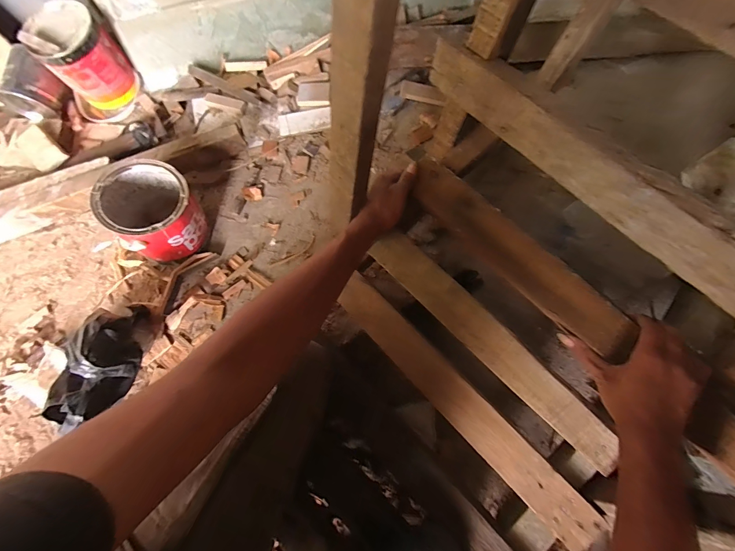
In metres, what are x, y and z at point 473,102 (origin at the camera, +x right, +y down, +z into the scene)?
(0.139, -0.226, 0.420)

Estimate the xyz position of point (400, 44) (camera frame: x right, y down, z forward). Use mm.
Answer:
(80, -559, 779)

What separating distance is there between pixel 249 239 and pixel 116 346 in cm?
32.0

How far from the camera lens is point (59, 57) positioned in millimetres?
689

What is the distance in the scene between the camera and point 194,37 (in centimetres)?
77.7

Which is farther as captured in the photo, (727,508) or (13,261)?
(13,261)

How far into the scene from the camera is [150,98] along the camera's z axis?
81.6 centimetres

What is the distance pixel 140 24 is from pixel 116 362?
2.566 ft

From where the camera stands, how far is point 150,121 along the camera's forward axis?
0.806 meters

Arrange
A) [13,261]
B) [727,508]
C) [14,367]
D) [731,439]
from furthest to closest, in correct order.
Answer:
1. [13,261]
2. [14,367]
3. [731,439]
4. [727,508]

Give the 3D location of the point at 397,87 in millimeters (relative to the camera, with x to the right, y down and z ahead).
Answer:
(74, -467, 800)

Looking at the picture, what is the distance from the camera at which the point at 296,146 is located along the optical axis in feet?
2.544

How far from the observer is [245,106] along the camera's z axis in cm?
80.5

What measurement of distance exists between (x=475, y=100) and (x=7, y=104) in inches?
43.04

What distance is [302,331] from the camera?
1.112 ft

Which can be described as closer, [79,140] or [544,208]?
[544,208]

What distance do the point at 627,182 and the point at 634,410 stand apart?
0.785 feet

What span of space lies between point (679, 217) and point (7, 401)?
3.599 feet

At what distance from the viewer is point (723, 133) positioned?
0.742 meters

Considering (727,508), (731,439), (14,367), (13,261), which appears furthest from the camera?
(13,261)

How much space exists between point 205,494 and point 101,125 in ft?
3.007

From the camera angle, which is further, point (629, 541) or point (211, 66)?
point (211, 66)

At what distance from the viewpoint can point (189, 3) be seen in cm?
75.0
